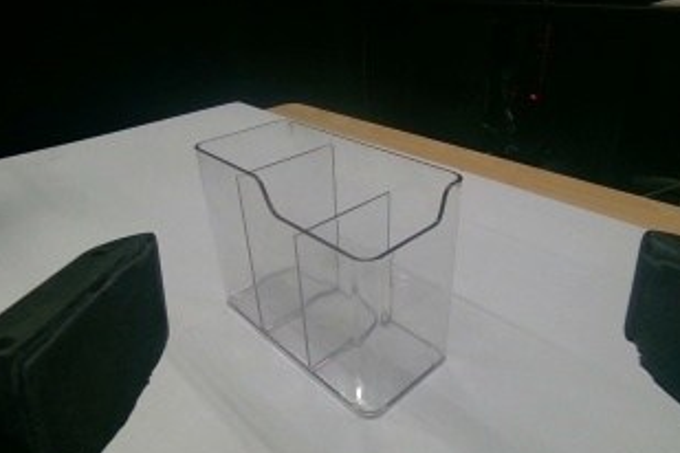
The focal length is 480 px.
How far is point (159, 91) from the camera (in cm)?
81.7
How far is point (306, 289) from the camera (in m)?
0.208
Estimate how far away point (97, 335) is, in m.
0.068
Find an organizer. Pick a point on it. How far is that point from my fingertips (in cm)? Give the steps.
Where the fingertips would meet: pixel (389, 245), depth ≈ 11.2 cm
Organizer: pixel (331, 260), depth ≈ 18.5 cm
Ahead = object depth - fingertip depth = 18.5 - 11.2 = 7.3 cm
Right of the fingertips ≈ -1.7 cm
Down from the fingertips ≈ 1.0 cm
Total distance = √(ahead² + right² + down²) = √(7.3² + (-1.7)² + 1.0²) = 7.6 cm
